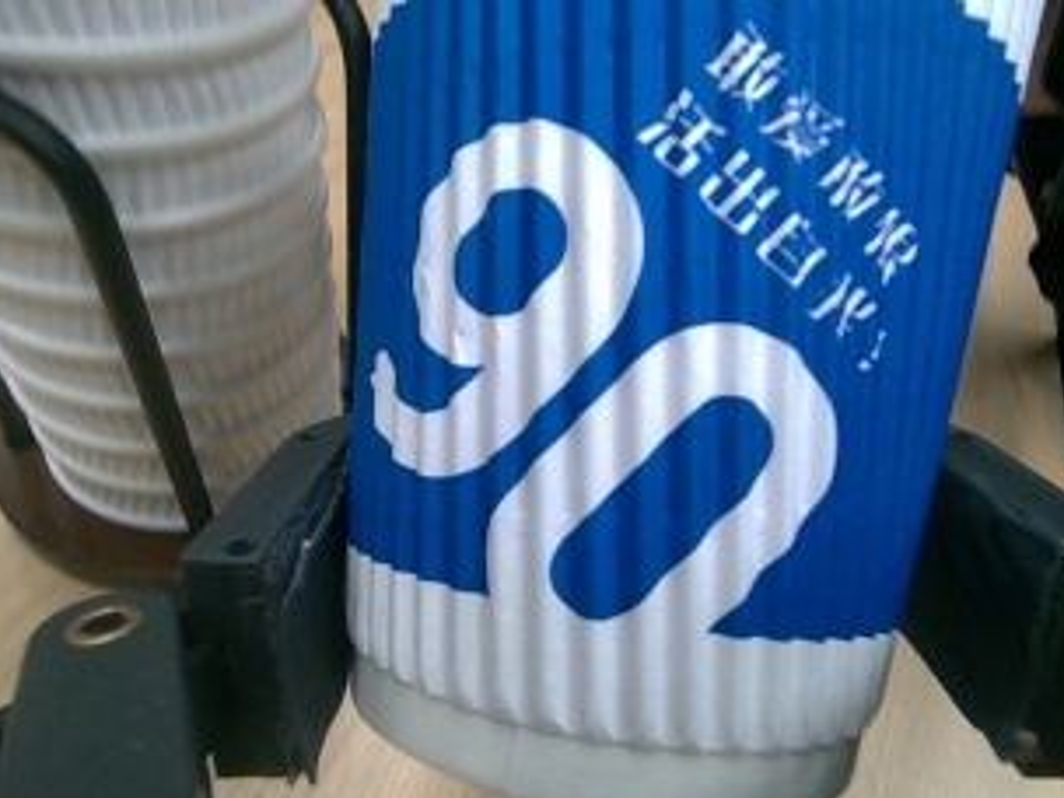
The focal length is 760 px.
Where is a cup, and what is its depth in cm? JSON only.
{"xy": [684, 190], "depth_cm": 5.5}
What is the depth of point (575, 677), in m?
0.062
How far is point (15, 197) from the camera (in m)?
0.125
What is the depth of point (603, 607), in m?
0.061
